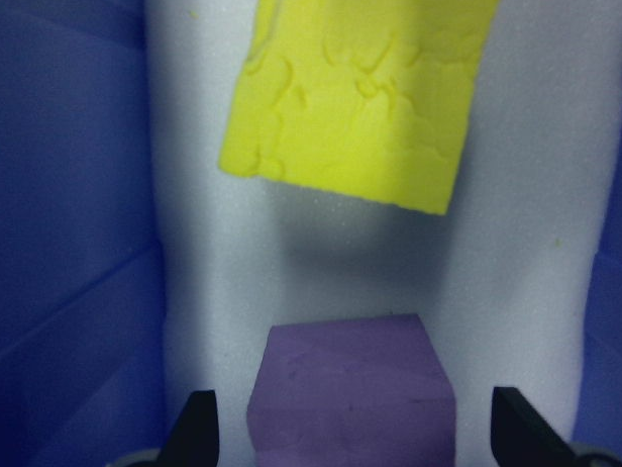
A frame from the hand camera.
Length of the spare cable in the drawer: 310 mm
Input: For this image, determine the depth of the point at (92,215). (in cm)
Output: approximately 15.0cm
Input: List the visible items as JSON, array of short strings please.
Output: ["purple block", "yellow creased piece", "blue bin walls", "dark gripper fingers"]
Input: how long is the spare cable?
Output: 310 mm
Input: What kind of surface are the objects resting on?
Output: Pale whitish bin bottom
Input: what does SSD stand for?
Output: Solid-state drive
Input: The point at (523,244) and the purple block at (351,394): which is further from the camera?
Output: the point at (523,244)
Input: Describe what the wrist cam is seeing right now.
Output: The camera looks down into a blue-sided bin with a pale bottom. A purple block sits between two dark gripper fingers at the lower edge, and a yellow piece with a creased, dented surface lies further up, cut off by the top of the frame.
